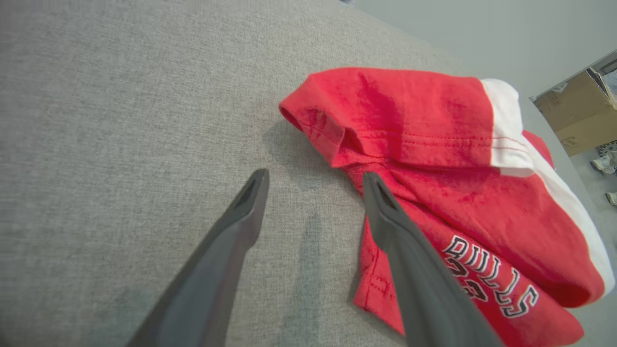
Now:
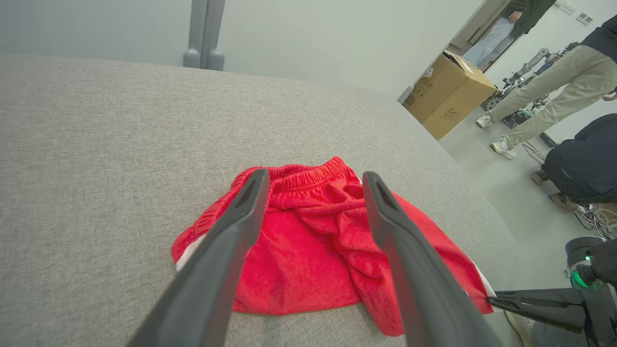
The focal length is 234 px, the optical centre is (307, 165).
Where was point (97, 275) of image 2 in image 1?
[286, 161]
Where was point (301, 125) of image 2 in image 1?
hidden
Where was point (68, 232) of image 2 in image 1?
[263, 111]
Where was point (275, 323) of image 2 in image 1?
hidden
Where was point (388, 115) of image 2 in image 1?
[529, 115]
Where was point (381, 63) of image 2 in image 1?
[513, 60]
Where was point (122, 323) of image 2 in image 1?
[304, 216]
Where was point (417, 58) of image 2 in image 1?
[557, 66]
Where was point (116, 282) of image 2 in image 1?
[301, 175]
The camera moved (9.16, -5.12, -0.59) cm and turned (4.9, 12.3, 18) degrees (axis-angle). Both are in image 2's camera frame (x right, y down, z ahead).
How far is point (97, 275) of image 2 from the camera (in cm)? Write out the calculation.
Same point in image 1: (286, 161)
Lens distortion: too large to triangulate
Estimated depth ~ 13.9 cm
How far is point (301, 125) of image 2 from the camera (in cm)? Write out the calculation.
Same point in image 1: hidden, so can't triangulate
Estimated depth ~ 32.6 cm
